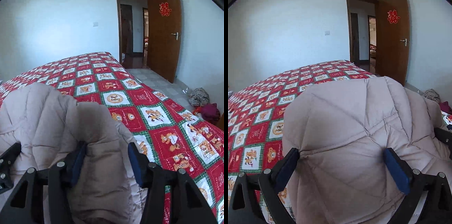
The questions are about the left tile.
- How far away from the viewer does the brown door at (162, 39) sit? Roughly is fine.
- 5 ft
- How far away from the viewer does the floor at (172, 91) sit? Roughly is fine.
- 5 ft
- How far away from the viewer does the point at (145, 83) sit? Roughly is fine.
- 6 ft
- How far away from the viewer does the point at (158, 121) sit? Roughly is fine.
- 1 ft
- How far away from the viewer does the point at (183, 112) sit? Roughly is fine.
- 1 ft
- How far away from the viewer does the point at (128, 39) sit? Roughly is fine.
- 10 ft
